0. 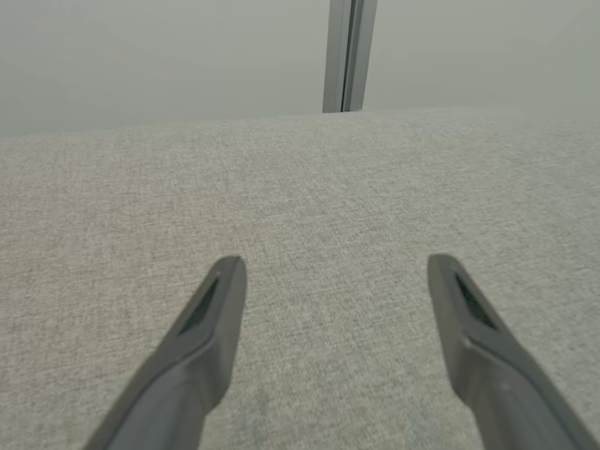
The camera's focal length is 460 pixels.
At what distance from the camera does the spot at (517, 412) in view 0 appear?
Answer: 6.3 centimetres.
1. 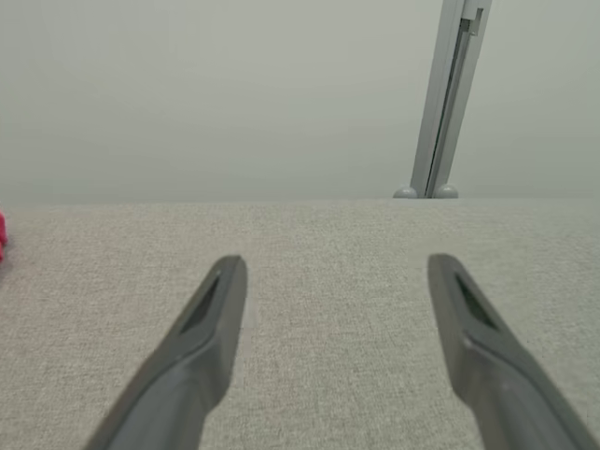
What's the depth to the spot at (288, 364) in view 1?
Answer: 22.4 centimetres.
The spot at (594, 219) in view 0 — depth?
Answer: 21.7 centimetres.
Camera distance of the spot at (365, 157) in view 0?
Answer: 27.2 centimetres.
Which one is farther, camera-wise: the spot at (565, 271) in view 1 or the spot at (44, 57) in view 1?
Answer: The spot at (44, 57) in view 1.
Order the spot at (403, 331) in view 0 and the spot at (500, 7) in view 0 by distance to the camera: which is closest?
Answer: The spot at (403, 331) in view 0.
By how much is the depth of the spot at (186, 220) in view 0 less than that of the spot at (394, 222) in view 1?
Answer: 14.9 centimetres.
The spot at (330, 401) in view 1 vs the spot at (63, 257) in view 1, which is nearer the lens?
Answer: The spot at (330, 401) in view 1.
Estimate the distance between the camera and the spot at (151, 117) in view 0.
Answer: 60.1 centimetres.
